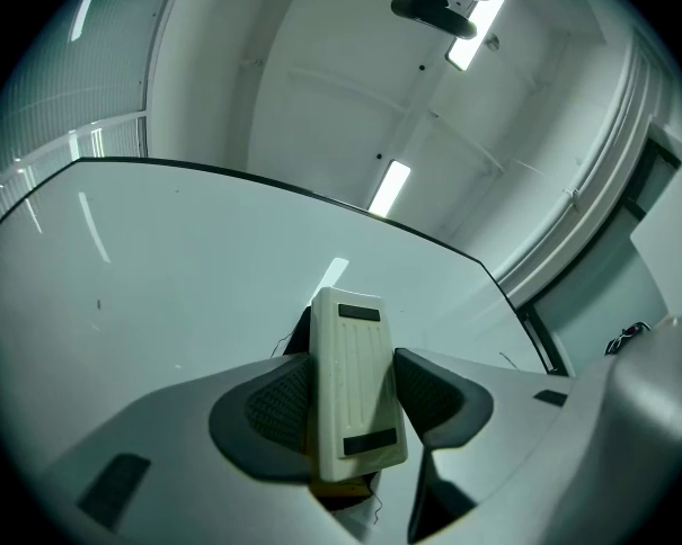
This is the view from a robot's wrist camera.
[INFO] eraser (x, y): (x=352, y=381)
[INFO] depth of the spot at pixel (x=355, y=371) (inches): 3.3
